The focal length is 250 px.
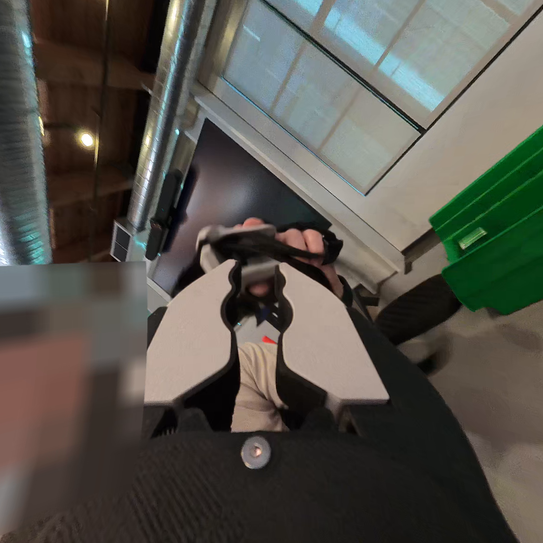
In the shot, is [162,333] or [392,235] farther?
[392,235]

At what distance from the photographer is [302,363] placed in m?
0.073

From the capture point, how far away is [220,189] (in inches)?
64.98

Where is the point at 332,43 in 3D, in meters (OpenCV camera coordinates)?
(0.524, -2.011, 2.311)

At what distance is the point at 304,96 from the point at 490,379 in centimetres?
295.5

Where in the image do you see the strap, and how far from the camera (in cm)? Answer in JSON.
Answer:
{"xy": [272, 248], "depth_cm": 18.8}

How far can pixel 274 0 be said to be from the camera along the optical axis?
7.613ft

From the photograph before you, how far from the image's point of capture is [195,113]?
2.770 meters

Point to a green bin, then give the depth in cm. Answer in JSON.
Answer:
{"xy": [505, 236], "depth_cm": 28.4}

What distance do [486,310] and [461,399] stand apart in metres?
0.140

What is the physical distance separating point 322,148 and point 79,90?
240.2 cm

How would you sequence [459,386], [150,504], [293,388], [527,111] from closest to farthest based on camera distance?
[150,504], [293,388], [459,386], [527,111]

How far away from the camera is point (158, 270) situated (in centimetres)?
233.8

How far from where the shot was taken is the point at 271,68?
2.575 metres

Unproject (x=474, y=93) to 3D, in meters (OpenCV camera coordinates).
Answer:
(1.558, -1.371, 2.071)

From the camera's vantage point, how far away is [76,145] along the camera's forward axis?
2627 millimetres

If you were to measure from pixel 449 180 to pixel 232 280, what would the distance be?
2879 mm

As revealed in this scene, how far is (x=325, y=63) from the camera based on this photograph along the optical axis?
2.394m

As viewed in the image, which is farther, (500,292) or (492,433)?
(500,292)
